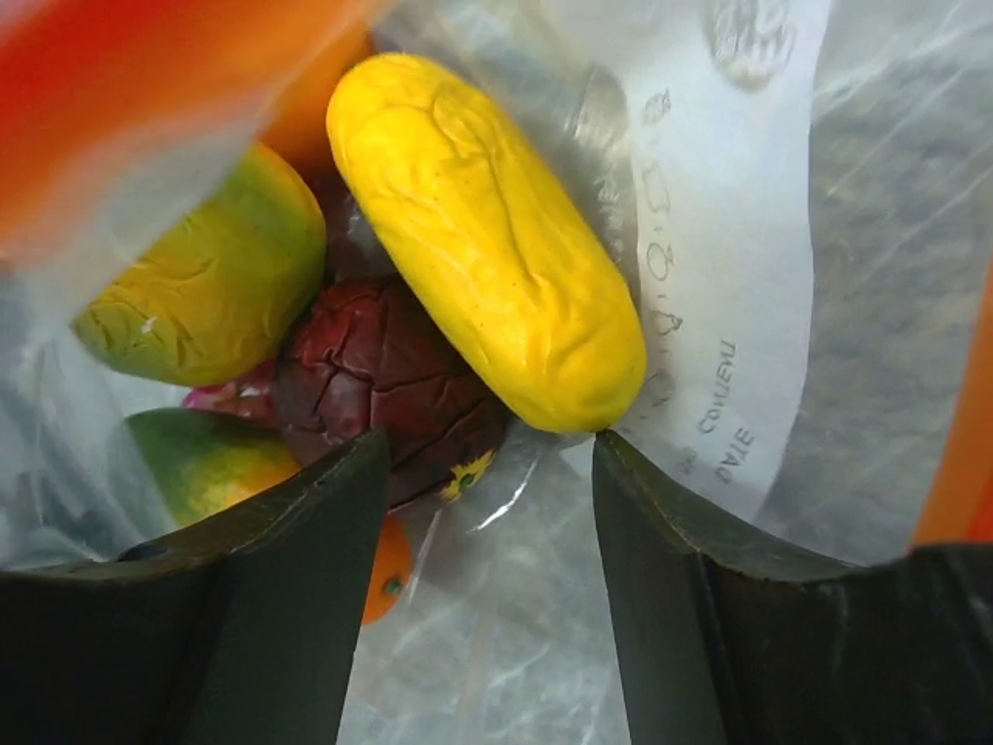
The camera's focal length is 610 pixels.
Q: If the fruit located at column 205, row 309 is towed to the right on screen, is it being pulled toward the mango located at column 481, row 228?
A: Yes.
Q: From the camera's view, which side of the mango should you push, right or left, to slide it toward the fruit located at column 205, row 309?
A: Right.
